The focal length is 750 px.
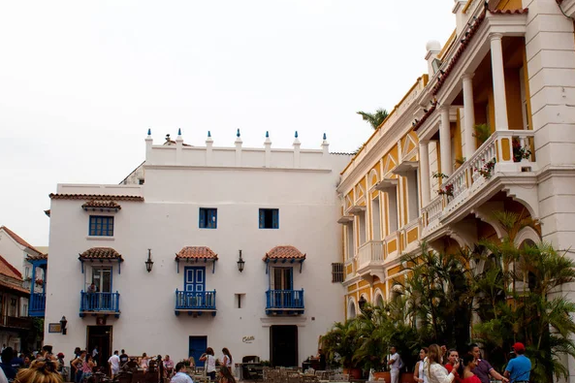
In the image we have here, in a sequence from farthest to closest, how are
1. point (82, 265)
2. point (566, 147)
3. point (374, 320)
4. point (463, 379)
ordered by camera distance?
1. point (82, 265)
2. point (374, 320)
3. point (566, 147)
4. point (463, 379)

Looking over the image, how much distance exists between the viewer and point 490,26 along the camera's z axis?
14354 mm

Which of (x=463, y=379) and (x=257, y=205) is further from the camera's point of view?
(x=257, y=205)

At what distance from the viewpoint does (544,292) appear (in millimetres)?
12600

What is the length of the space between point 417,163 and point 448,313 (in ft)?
26.6

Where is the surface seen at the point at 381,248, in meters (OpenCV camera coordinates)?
(3.46, 2.10, 27.41)

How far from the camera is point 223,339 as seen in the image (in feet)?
112

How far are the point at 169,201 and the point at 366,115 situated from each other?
42.7 feet

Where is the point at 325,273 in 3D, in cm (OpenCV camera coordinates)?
(179, 391, 3537)

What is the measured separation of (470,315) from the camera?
618 inches

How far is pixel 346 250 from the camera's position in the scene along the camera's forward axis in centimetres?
3506

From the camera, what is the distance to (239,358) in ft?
111

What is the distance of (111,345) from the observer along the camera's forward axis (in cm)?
3351

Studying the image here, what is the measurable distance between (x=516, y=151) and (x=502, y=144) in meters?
0.30

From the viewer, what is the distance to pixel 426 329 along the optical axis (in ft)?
54.9

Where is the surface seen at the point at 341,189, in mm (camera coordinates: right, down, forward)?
(2591, -92, 35589)

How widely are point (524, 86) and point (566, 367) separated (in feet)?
19.6

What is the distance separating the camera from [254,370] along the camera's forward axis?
29.4 m

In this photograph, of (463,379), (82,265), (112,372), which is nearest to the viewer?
(463,379)

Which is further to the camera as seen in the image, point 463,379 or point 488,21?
point 488,21

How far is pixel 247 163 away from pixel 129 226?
6.32 meters

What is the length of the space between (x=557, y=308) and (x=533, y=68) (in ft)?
15.5
